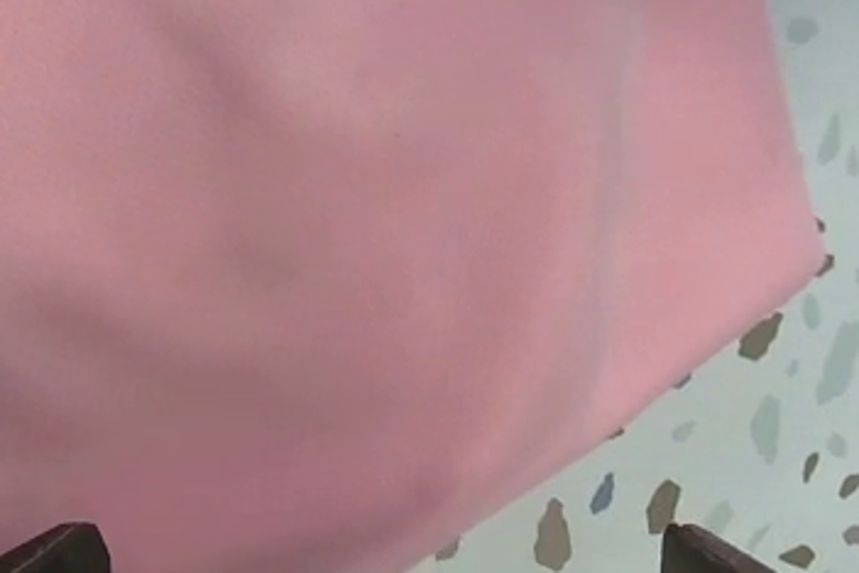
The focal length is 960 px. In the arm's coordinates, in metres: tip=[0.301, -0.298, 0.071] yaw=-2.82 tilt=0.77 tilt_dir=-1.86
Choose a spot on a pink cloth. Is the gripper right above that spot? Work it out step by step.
Pink cloth: at (228, 179)
Spot straight below the gripper: (244, 440)
Gap right in the picture ≈ -0.002 m
Gap up in the picture ≈ 0.054 m
Picture right, in the arm's axes = (cos(yaw), sin(yaw)) = (cos(-2.82), sin(-2.82)) = (-0.949, -0.316)
Picture up, in the arm's axes = (-sin(yaw), cos(yaw)) = (0.316, -0.949)
Move = gap right · picture right + gap up · picture up = -0.002 · (-0.949, -0.316) + 0.054 · (0.316, -0.949) = (0.019, -0.051) m
Target = tip + move = (0.301, -0.298) + (0.019, -0.051) = (0.320, -0.349) m
Length of the move = √(0.019² + (-0.051)²) = 0.054 m
Lined up (within 0.02 m)? 0.054 ≥ 0.02, so no
